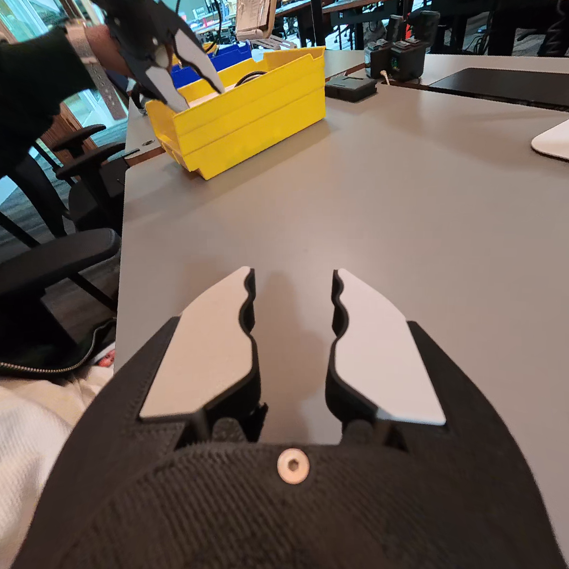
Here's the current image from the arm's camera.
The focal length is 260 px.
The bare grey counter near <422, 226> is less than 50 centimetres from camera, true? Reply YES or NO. YES
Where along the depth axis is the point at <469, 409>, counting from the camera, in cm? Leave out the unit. 6.4
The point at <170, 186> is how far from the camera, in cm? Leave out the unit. 48.1
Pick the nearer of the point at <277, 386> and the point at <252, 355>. point at <252, 355>
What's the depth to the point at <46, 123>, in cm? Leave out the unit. 40.7
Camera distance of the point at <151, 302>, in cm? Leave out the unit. 28.3
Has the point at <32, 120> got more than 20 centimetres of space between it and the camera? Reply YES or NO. YES
